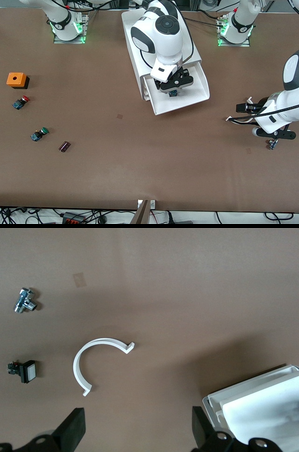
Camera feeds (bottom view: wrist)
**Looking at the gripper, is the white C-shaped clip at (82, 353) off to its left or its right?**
left

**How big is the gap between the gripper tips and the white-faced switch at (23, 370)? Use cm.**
40.8 cm

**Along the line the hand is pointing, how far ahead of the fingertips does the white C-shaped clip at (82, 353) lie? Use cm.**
30.2 cm

